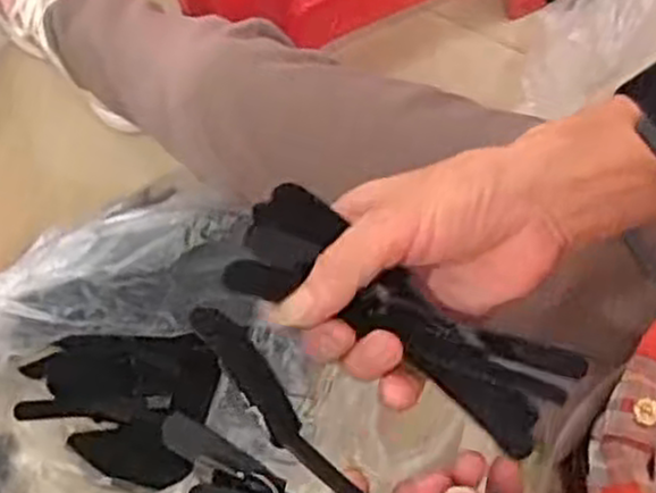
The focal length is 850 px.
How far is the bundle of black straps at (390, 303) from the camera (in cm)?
33.9
